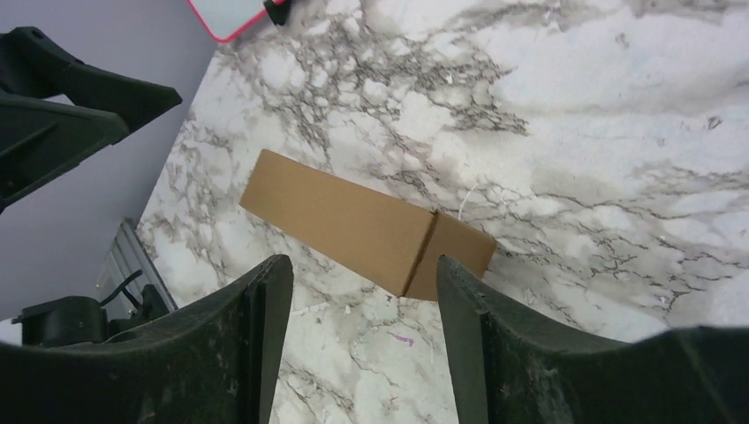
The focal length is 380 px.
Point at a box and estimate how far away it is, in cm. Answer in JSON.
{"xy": [386, 238], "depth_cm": 22.1}
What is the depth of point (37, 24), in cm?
51.1
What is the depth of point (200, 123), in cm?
59.8
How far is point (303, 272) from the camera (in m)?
0.390
